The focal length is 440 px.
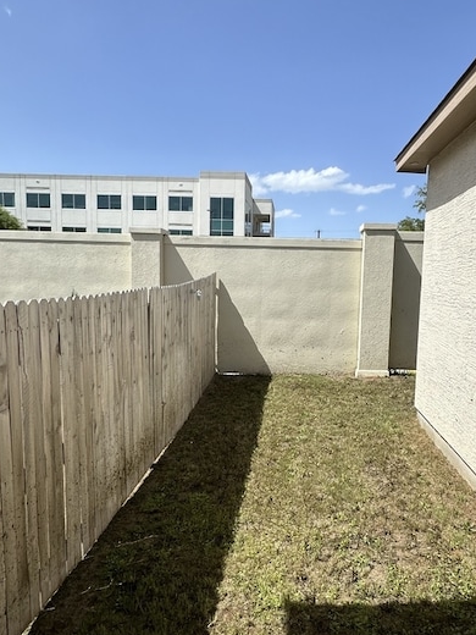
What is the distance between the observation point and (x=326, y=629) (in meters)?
2.30

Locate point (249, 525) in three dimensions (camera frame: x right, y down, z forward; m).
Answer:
(0.10, 1.57, 3.32)

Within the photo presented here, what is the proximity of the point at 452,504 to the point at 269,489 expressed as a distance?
5.21 ft

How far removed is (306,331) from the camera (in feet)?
27.1

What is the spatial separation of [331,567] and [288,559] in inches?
11.2

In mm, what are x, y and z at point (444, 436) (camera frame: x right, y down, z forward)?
(2315, 1327, 4677)

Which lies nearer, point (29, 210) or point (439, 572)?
point (439, 572)

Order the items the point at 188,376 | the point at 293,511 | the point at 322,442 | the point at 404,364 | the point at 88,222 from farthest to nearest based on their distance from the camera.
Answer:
the point at 88,222, the point at 404,364, the point at 188,376, the point at 322,442, the point at 293,511

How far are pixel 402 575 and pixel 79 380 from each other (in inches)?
93.8

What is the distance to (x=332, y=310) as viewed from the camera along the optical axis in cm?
819

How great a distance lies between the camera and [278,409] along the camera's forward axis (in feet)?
20.3

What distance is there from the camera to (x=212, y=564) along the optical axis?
2882 mm

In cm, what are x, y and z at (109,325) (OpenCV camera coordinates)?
(-90, 6, 326)

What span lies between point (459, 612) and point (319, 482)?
169 centimetres

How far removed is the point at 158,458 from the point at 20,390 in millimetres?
2667

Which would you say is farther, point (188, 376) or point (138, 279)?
point (138, 279)

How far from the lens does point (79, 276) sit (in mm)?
8473

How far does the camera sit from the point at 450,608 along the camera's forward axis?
2.40m

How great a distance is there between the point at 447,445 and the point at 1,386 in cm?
430

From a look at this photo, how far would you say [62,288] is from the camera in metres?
8.54

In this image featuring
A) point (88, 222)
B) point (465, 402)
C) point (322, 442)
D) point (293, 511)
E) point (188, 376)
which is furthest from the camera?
point (88, 222)

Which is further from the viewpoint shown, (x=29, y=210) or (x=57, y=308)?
(x=29, y=210)

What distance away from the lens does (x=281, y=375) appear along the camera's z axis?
27.2 ft
